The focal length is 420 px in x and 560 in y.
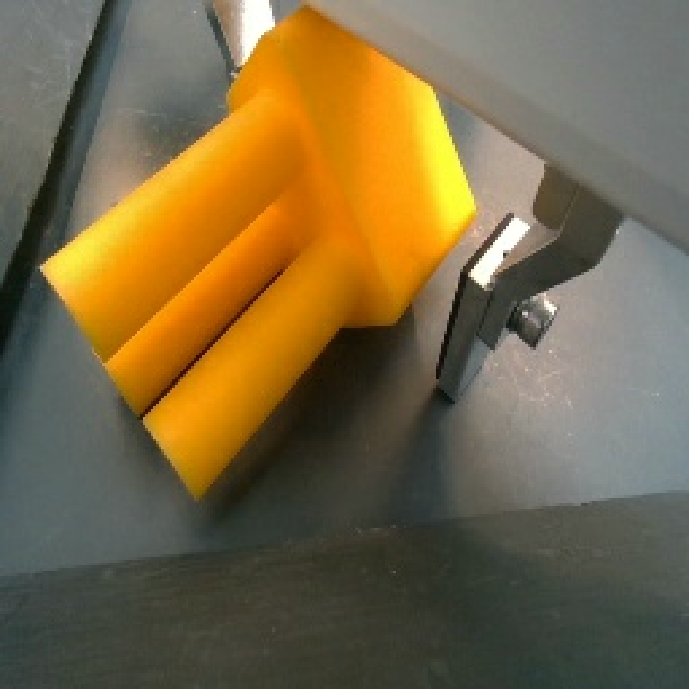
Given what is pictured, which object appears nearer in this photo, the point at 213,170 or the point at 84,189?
the point at 213,170

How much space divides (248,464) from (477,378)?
0.073 meters

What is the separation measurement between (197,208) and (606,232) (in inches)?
3.17

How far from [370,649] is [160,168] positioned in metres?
0.164

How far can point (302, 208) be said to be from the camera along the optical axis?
4.51 inches

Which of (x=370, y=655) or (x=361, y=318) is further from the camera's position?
(x=361, y=318)

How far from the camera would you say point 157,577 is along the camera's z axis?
0.286 ft

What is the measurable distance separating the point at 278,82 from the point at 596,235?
0.073 m

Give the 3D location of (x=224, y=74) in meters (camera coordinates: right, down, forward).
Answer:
(-0.058, -0.104, 0.214)

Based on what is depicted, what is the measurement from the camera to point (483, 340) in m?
0.107

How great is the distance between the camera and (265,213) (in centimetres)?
12.2

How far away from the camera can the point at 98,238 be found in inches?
3.37

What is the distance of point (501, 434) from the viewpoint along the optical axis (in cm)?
12.4

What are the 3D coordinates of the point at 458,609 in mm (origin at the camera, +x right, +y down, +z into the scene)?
(21, 34, 72)

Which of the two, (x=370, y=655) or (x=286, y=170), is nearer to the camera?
(x=370, y=655)

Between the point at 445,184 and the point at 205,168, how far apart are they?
67 mm

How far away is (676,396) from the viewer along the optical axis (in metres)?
0.134

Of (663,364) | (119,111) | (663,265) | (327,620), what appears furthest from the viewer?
(119,111)

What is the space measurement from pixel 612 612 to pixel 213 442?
0.260 feet

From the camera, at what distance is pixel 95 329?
0.084m

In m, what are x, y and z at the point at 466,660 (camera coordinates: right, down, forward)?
(0.019, 0.035, 0.062)

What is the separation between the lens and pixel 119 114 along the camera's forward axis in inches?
7.58

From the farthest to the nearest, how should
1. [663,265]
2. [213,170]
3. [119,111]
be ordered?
1. [119,111]
2. [663,265]
3. [213,170]
